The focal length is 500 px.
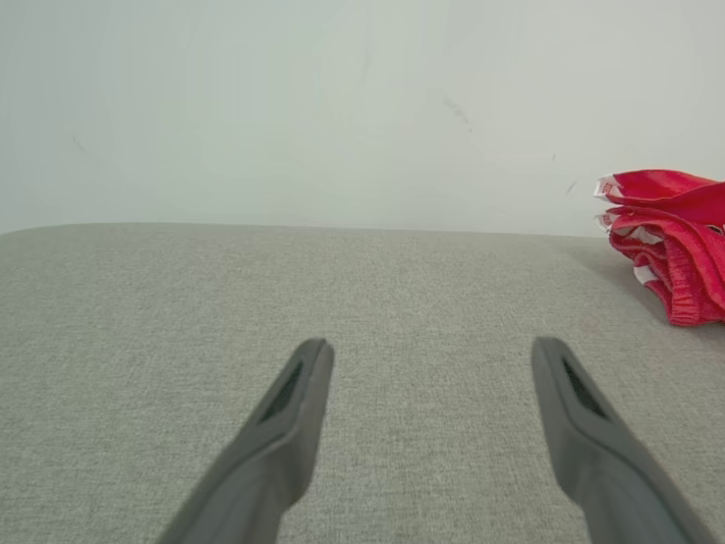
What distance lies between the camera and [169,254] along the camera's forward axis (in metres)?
0.405

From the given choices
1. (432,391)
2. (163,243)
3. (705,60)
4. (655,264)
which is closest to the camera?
(432,391)

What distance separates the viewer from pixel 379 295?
0.339 m

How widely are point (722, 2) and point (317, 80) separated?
48.4 centimetres

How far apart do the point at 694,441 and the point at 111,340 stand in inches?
12.59

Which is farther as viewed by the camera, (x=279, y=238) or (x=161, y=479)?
(x=279, y=238)

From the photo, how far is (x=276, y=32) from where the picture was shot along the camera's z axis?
1.894 feet

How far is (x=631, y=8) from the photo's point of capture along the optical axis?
559mm

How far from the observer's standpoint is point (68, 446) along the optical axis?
0.230m

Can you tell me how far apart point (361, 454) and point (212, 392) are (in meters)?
0.086

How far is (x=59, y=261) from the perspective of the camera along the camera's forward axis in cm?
40.1

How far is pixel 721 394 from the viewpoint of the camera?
0.828ft

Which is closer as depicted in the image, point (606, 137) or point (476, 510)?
point (476, 510)

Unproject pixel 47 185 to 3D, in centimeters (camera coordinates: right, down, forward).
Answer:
(-37.7, -10.2, 64.9)

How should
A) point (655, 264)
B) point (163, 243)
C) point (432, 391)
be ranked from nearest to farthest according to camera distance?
1. point (432, 391)
2. point (655, 264)
3. point (163, 243)

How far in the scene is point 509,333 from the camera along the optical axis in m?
0.300

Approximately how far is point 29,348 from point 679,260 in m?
0.398

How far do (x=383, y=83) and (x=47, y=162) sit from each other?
16.07 inches

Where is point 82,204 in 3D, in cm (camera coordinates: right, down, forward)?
(-34.0, -8.2, 65.8)

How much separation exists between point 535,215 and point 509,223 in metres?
0.036

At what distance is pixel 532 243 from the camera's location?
0.443 meters

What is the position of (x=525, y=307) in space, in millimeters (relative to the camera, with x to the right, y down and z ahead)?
(111, 24, 327)

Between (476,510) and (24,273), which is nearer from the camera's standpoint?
(476,510)
